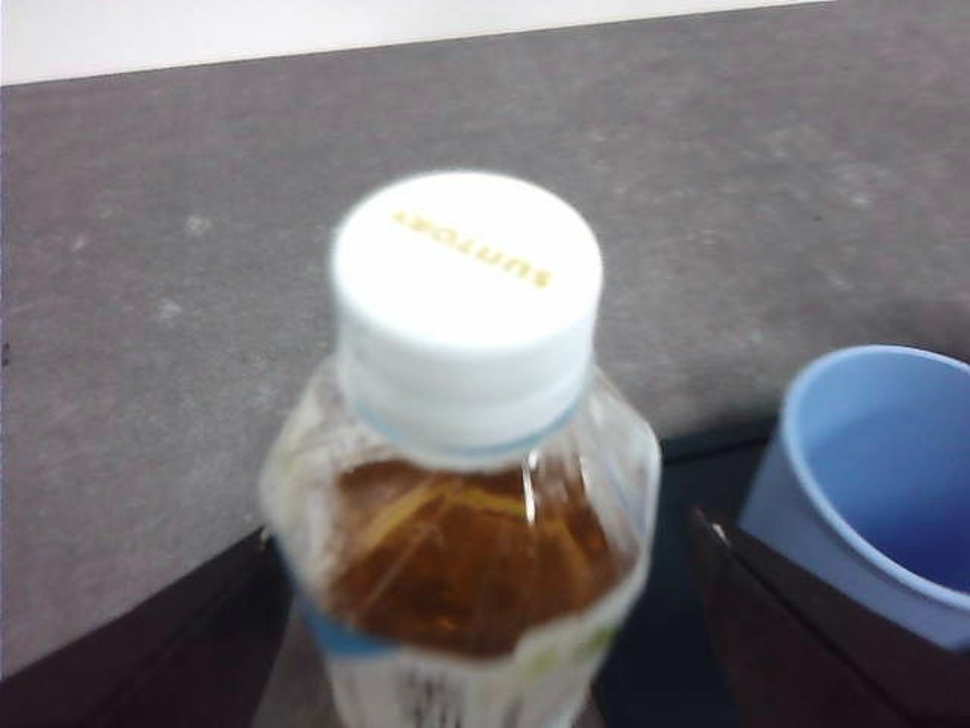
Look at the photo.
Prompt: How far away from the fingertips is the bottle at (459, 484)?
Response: 3.1 cm

